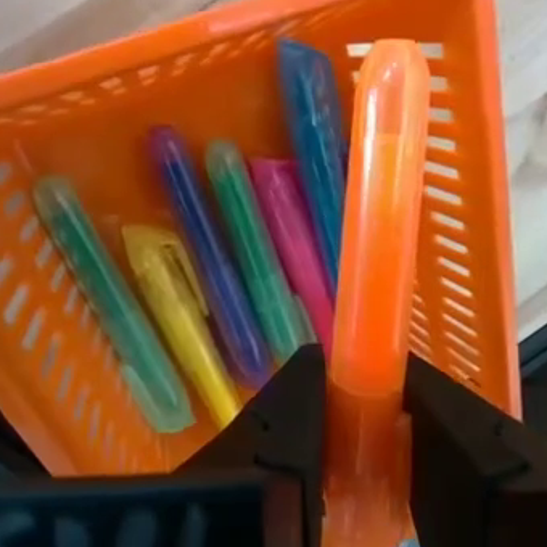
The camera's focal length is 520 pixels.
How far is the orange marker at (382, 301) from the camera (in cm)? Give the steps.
True size ≈ 1.2 cm
Opposite edges: (337, 300), (411, 303)
Size in the image = sqrt((411 - 337)^2 + (303 - 300)^2) = 74 px
Depth = focal length * true size / size in the image = 520 * 1.2 / 74 = 8.4 cm
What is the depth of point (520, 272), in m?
0.203
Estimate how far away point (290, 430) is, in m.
0.070
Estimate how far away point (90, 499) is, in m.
0.035
